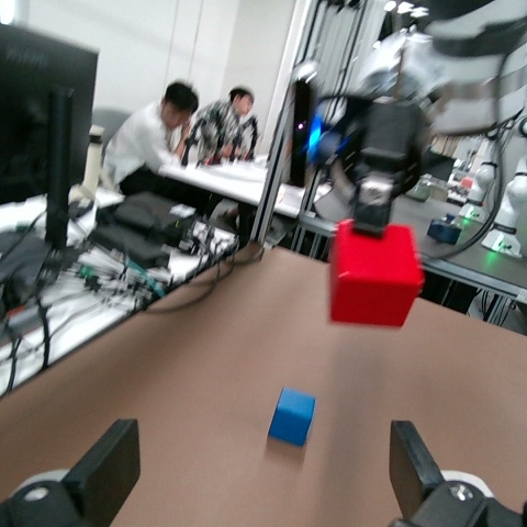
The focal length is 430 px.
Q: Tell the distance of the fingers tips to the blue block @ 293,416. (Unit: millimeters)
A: 422 mm.
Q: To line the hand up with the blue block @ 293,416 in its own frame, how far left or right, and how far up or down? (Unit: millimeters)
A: Right by 10 mm, down by 169 mm.
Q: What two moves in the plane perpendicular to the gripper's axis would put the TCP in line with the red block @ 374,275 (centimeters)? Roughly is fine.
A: Right by 8 cm, up by 4 cm.
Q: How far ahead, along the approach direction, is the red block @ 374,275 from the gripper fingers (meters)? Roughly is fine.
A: 0.19 m.
